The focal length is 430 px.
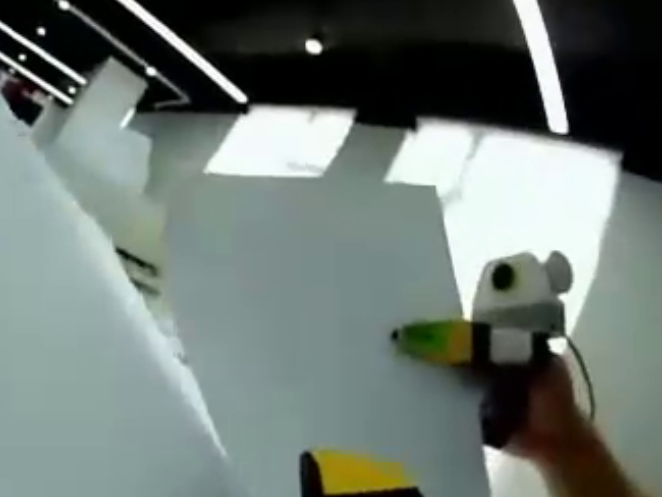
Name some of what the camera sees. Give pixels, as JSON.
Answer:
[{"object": "sheet", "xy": [320, 292]}]

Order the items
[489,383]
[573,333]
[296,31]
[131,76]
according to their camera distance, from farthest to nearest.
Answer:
1. [131,76]
2. [296,31]
3. [573,333]
4. [489,383]

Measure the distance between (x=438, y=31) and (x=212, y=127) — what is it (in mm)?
3499

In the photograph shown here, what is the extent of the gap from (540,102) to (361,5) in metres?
1.435

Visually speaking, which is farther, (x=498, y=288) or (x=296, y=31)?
(x=296, y=31)

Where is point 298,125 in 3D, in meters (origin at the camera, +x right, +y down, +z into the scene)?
(-0.309, -1.270, 4.315)

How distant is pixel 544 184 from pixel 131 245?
2.695 m

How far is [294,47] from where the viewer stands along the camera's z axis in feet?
11.406

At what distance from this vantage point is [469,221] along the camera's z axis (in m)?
2.877

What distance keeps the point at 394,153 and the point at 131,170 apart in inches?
109.07

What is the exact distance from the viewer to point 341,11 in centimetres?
280.8

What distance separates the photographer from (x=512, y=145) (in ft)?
9.578

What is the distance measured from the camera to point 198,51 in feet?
13.434

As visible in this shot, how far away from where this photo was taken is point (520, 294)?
0.302 m

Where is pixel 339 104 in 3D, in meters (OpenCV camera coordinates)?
(0.116, -1.413, 4.106)

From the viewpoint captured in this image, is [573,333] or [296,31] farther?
[296,31]

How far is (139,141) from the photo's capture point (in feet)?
3.290

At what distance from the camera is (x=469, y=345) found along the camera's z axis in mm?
248
